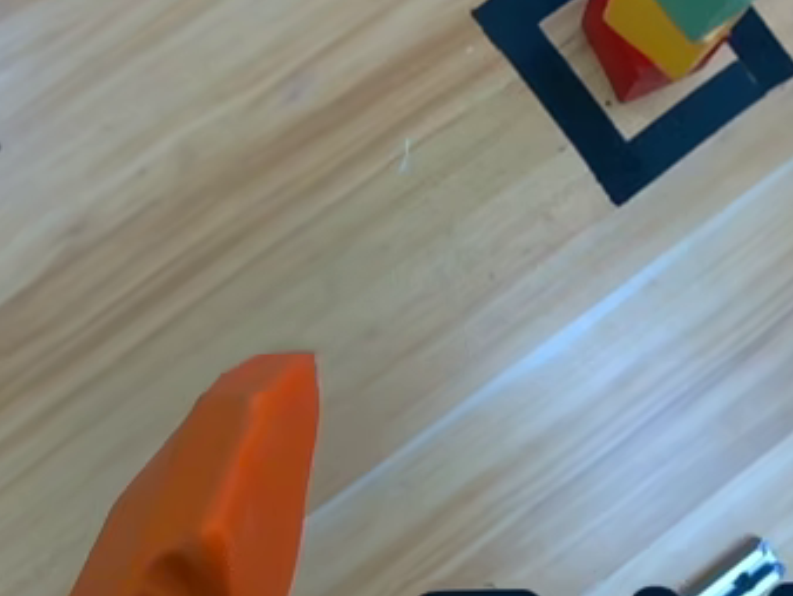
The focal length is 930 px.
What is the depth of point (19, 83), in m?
0.371
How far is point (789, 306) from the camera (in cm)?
38.9
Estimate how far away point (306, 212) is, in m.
0.376
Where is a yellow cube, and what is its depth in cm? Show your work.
Location: (636, 12)
Edges: (610, 3), (710, 54)
Span in the image = √((710 − 610)² + (54 − 3)²) = 112 px
Physical span ≈ 4.2 cm
Depth = focal length × physical span / span in the image = 930 × 4.2 / 112 = 34.9 cm
